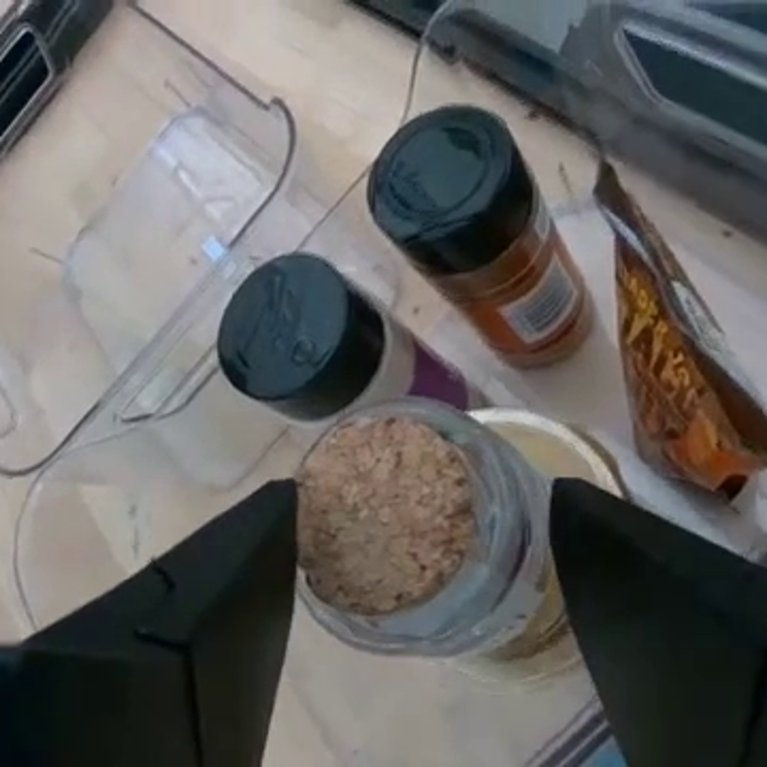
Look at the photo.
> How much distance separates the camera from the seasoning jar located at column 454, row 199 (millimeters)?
187 millimeters or so.
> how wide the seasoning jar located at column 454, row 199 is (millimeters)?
42 millimeters wide.
